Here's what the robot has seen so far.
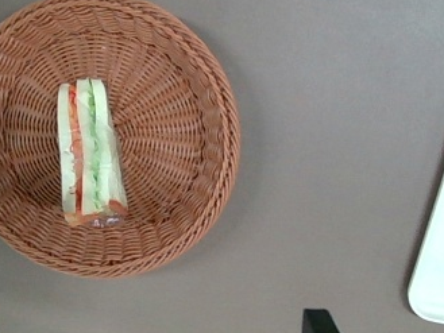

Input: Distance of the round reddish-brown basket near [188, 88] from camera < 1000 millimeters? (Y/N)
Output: Y
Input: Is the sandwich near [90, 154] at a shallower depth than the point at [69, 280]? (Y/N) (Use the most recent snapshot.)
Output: Y
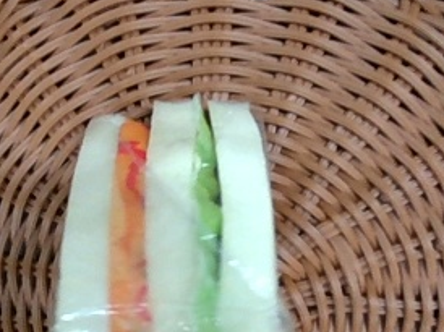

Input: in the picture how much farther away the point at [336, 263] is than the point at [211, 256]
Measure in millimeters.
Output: 52 millimeters
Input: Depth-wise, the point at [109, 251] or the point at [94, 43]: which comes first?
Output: the point at [109, 251]
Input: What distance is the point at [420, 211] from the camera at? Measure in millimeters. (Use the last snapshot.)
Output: 191 millimeters
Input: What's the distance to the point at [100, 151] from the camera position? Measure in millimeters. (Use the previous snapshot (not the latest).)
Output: 493 millimeters
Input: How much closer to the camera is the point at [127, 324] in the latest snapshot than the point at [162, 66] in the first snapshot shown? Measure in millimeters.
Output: 410 millimeters
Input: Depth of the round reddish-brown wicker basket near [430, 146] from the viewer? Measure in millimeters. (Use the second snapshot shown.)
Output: 194 millimeters
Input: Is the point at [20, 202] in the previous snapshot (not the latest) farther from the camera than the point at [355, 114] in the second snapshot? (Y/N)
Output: Y
